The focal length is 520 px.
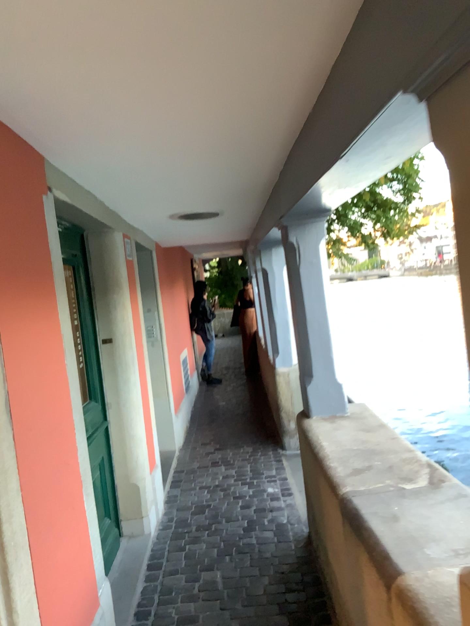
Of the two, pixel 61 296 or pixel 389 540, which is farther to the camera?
pixel 61 296

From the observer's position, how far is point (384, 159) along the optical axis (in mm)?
1615

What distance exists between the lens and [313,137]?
5.86 ft

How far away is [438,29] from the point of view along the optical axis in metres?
0.83

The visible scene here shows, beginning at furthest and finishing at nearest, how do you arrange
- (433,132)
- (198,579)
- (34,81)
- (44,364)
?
(198,579)
(44,364)
(34,81)
(433,132)

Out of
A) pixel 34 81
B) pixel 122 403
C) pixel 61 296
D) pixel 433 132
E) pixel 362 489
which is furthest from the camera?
pixel 122 403

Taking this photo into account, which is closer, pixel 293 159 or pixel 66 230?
pixel 293 159

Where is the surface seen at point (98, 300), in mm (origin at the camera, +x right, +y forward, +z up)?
(-836, 3213, 33)

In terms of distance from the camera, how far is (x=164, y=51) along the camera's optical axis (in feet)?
4.19

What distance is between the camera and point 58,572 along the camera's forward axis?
1679mm

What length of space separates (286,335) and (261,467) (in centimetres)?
113

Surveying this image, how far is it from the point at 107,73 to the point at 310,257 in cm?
173

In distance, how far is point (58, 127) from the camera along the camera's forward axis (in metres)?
1.70

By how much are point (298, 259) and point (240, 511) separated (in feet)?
5.85

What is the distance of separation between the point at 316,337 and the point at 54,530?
1.70m

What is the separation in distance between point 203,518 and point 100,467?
1.02 m

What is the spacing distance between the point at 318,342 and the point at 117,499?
157 cm

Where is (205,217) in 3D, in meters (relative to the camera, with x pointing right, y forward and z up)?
(-0.21, 3.82, 0.65)

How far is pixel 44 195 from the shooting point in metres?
1.79

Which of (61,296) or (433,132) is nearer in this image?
(433,132)

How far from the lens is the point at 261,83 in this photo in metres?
1.54

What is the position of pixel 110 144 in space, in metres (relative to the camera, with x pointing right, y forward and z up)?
(-0.46, 1.94, 0.60)

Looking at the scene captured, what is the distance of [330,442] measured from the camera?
2.44 metres
